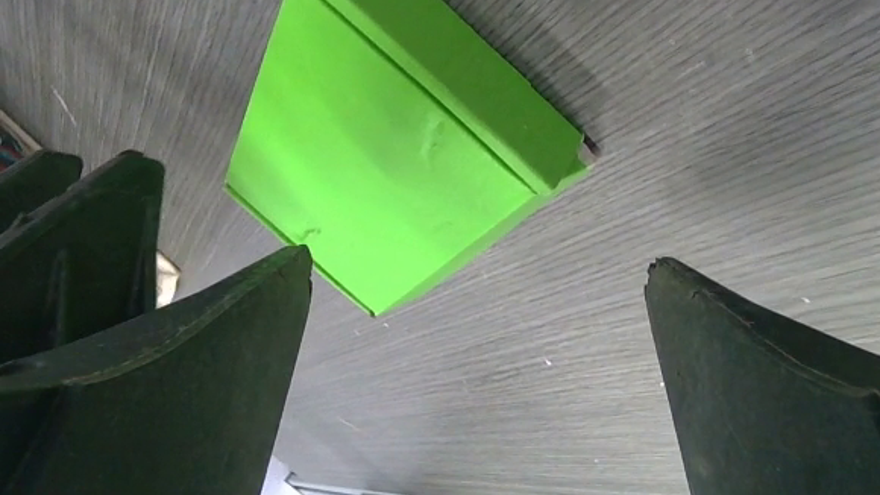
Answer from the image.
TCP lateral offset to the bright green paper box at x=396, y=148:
Left: 0.9 inches.
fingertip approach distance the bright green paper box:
1.3 inches.
